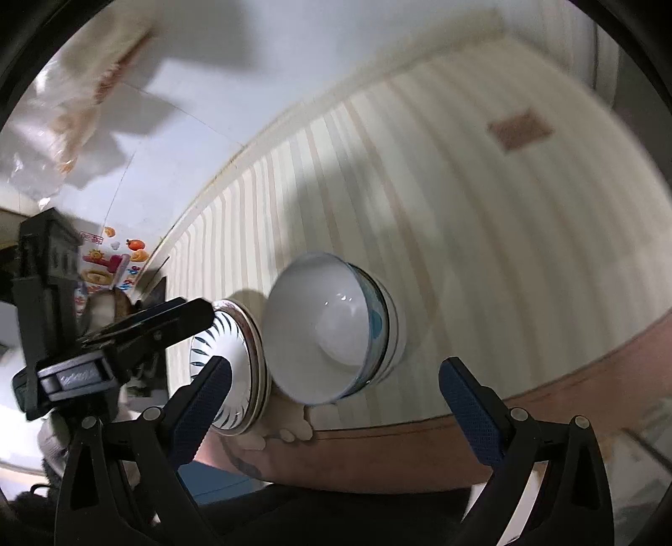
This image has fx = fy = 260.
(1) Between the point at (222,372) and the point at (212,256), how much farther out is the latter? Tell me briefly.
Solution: Approximately 38.1 cm.
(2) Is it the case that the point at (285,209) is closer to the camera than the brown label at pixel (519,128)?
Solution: No.
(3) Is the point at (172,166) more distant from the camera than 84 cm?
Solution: No.
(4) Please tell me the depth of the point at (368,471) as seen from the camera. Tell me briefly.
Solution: 23.2 cm.
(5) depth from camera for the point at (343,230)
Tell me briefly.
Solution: About 31.4 cm from the camera.
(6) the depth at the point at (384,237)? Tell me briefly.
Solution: Somewhere near 28.0 cm.
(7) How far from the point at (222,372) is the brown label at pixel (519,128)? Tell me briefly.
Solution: Roughly 35.4 cm.
